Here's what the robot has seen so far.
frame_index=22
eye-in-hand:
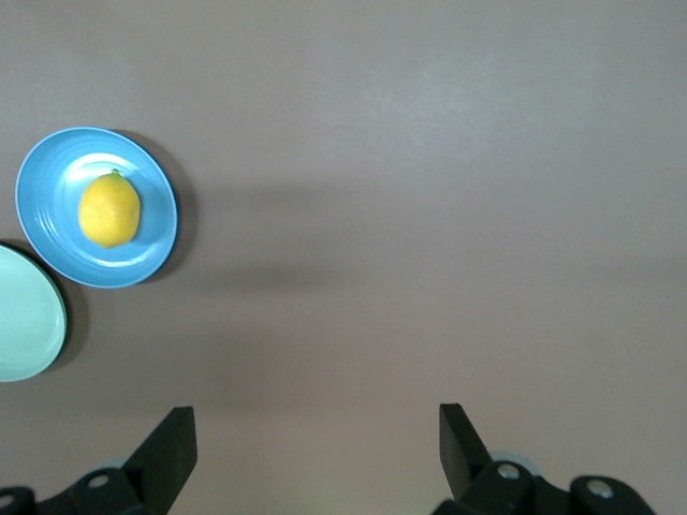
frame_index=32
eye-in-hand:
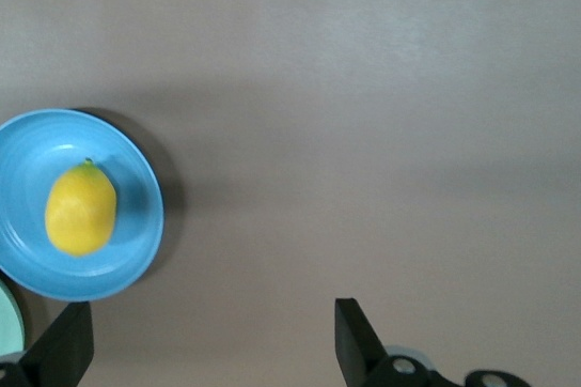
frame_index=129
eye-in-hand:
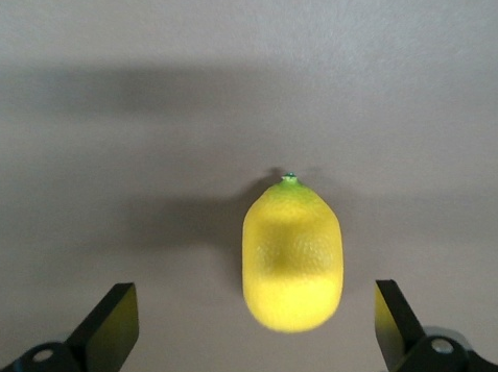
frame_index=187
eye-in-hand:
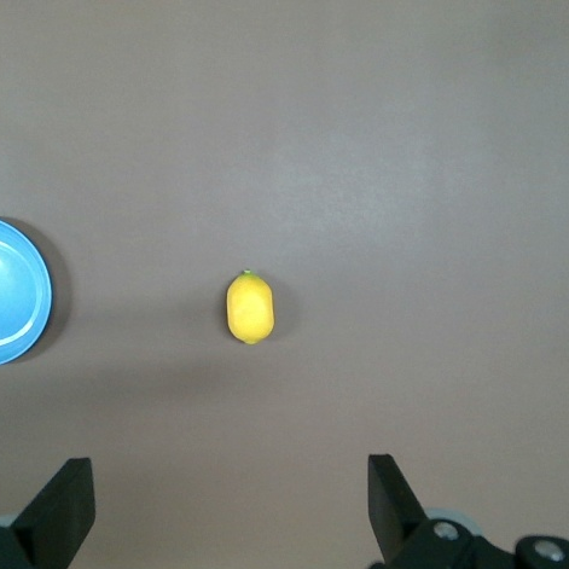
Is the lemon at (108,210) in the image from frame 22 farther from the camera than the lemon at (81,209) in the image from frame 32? Yes
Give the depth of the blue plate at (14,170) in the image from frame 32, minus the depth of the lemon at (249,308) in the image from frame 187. -0.143 meters
